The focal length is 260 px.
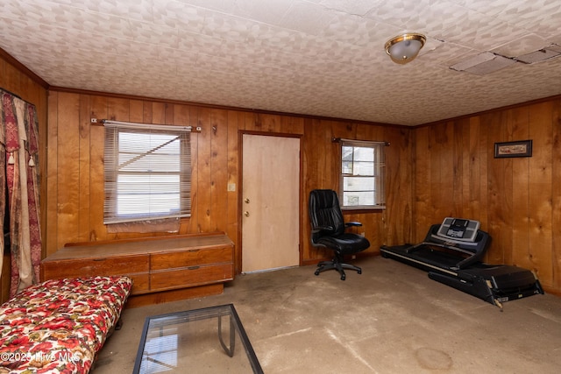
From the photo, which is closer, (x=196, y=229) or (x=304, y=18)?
(x=304, y=18)

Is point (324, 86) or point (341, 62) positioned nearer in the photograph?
point (341, 62)

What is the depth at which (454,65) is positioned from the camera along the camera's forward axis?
7.27 ft

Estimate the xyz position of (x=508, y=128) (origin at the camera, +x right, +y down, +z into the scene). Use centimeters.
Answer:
(300, -77, 341)

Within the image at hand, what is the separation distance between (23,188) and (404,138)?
515 centimetres

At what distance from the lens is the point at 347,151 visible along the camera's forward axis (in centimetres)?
426

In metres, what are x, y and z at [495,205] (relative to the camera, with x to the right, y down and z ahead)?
(2.95, 0.25, 3.55)

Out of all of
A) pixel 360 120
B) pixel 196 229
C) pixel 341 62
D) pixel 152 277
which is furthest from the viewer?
pixel 360 120

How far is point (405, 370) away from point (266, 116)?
3156 mm

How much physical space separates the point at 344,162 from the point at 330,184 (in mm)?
447

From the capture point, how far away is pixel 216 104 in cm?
339

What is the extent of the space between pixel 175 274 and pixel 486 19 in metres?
3.23

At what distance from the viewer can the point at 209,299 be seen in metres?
2.81

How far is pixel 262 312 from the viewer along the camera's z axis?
256 centimetres

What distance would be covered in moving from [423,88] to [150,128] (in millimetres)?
3110

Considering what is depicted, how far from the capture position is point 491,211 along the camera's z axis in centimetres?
360

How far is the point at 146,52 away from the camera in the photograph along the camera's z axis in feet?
6.65

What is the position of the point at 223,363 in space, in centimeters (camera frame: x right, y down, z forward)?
(-39, 120, 175)

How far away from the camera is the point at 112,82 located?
2.65m

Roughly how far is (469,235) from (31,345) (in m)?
4.51

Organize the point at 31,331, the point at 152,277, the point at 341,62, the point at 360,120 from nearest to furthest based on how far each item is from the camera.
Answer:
the point at 31,331 < the point at 341,62 < the point at 152,277 < the point at 360,120

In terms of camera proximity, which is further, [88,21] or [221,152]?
[221,152]

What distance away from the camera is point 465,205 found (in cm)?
394
